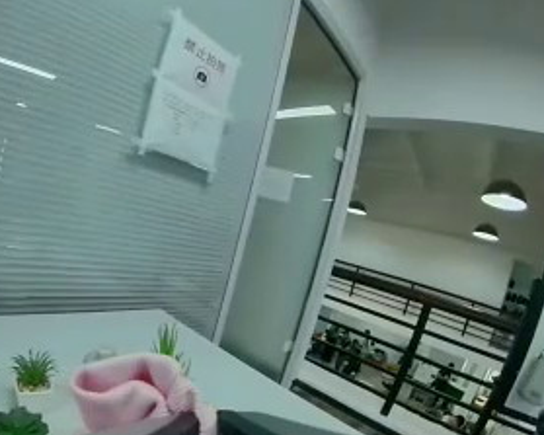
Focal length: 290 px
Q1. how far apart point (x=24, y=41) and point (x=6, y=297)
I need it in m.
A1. About 0.662 m.

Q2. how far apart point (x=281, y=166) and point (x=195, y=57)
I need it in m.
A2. About 0.982 m.

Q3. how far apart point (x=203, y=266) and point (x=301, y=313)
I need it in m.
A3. About 1.178 m.

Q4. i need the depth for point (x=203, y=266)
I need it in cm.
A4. About 113.7 cm.

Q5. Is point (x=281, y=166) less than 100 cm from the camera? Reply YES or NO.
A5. NO.

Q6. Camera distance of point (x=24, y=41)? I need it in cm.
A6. About 52.3 cm.

